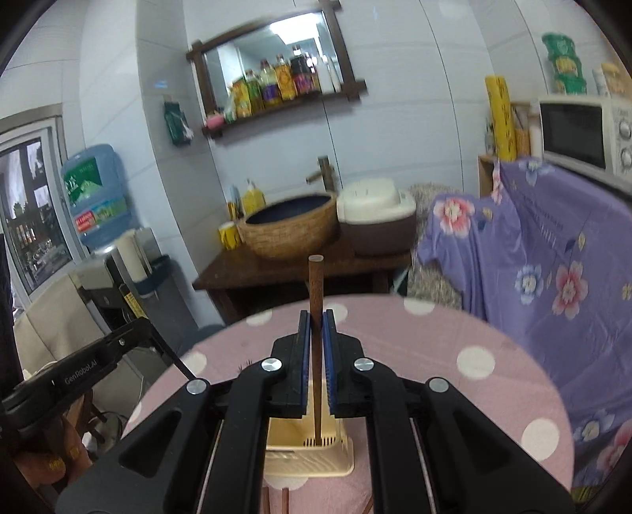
I need to know if the point at <350, 365> is closer than 11 cm to the camera. Write 1 for yes and 0 for no.

1

What distance is the point at <373, 140> from the camera at? A rough figure will do.

96 cm.

Is the point at <122, 265> further back in the scene than the point at <339, 129>? Write 1 for yes and 0 for no.

0

If I drew a straight line from the point at <475, 121> to the point at <350, 365>, how long would it be? A rough figure will do.

123 cm.

